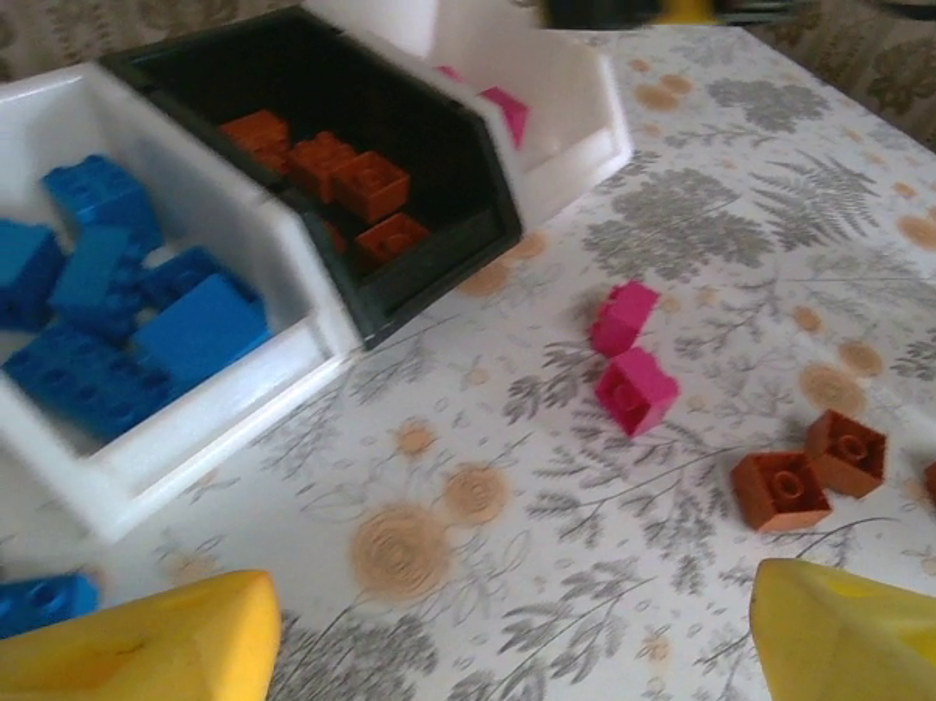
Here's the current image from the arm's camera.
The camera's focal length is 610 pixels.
gripper-frame vertical shift to the black bin @ (x=467, y=218)	up 0.8 cm
the loose blue lego @ (x=39, y=600) alignment move from the tool axis	left 15.4 cm, down 8.1 cm
sideways alignment to the black bin @ (x=467, y=218)	left 2.1 cm
the loose blue lego @ (x=39, y=600) ahead of fingertips along the approach axis	7.5 cm
